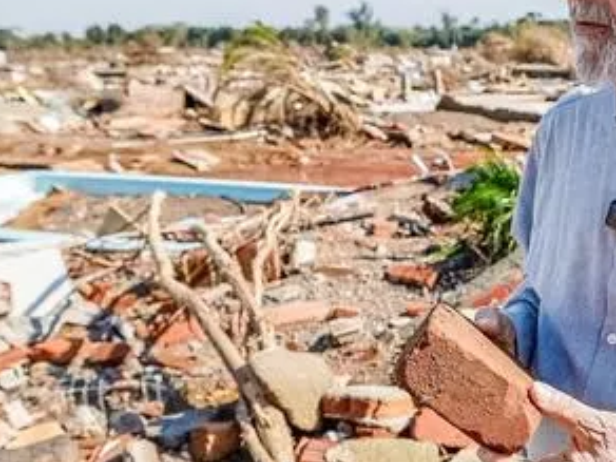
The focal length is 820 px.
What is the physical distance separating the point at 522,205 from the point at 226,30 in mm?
48890

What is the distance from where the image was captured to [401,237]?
6688 millimetres

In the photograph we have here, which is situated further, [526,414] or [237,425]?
[237,425]

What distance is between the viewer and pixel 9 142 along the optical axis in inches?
511

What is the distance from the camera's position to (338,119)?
12584 millimetres

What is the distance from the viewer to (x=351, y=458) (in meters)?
3.24

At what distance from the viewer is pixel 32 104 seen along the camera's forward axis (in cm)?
1571

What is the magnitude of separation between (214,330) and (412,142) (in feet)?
27.3

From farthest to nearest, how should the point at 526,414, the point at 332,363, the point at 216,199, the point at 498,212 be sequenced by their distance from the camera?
the point at 216,199
the point at 498,212
the point at 332,363
the point at 526,414

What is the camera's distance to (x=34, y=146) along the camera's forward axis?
1258cm

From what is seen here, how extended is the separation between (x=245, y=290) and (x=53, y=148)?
8.48 metres

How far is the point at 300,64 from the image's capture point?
44.1 ft

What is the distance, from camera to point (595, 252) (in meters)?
1.45

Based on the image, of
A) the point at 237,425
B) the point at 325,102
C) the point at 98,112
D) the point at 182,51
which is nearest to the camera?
the point at 237,425

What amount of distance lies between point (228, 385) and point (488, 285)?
1709 mm

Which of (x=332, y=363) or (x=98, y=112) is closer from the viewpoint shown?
(x=332, y=363)

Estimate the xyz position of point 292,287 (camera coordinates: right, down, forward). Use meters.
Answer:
(-0.10, 0.39, 5.74)

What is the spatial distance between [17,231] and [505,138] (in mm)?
6355

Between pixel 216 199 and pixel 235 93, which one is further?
pixel 235 93

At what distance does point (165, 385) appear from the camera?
4.49 meters

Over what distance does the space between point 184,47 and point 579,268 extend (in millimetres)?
37187

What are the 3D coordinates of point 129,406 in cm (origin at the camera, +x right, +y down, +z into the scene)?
(-89, 88, 436)

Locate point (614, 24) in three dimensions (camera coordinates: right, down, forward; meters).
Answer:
(0.53, -0.36, 1.34)
